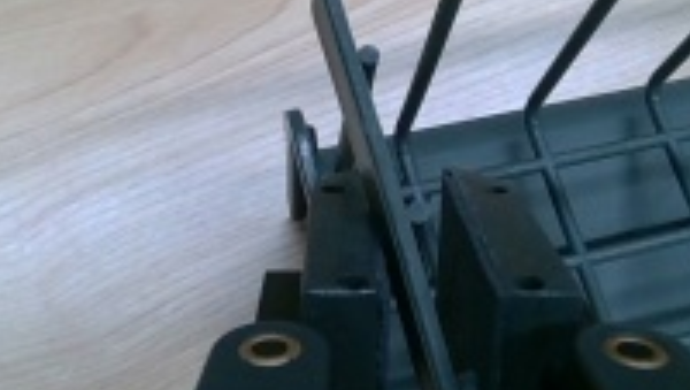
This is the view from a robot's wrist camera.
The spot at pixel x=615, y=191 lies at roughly 7.7 inches from the camera.
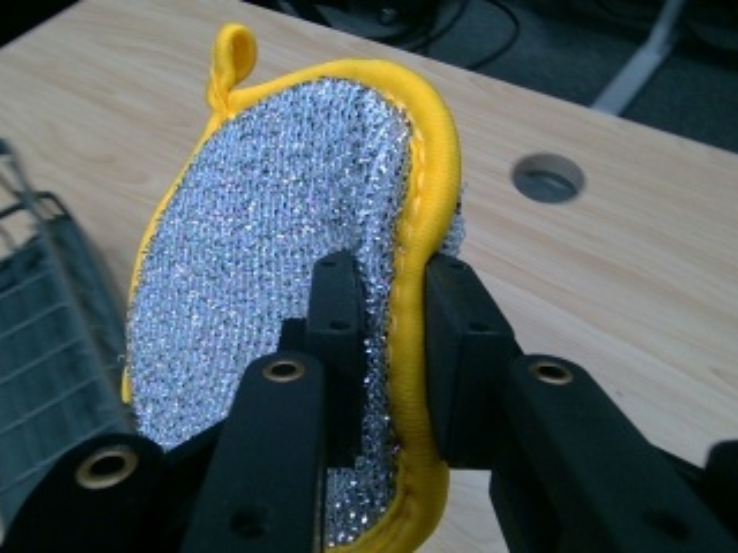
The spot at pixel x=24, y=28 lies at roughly 23.8 inches from the camera.
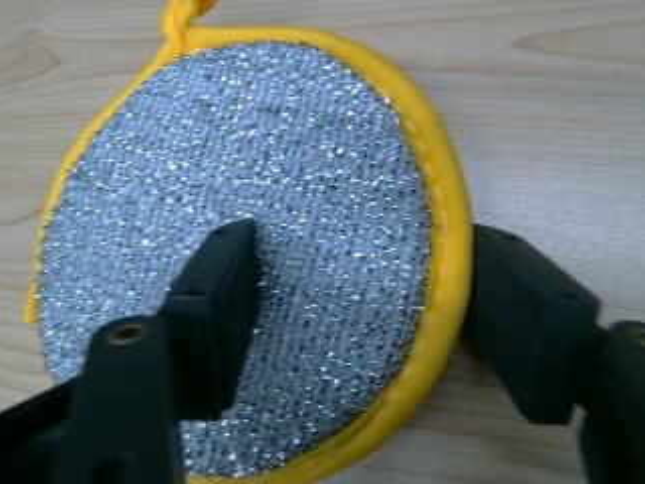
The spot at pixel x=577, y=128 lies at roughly 4.5 inches from the camera.
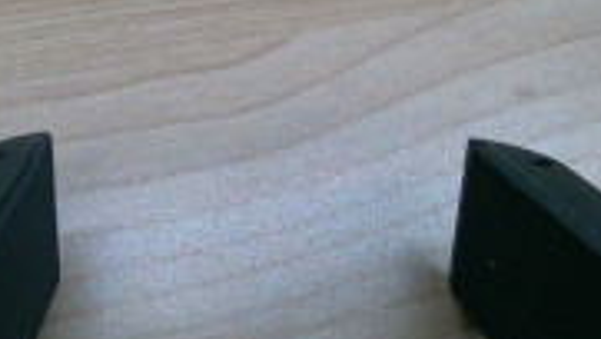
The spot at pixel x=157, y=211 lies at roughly 4.4 inches from the camera.
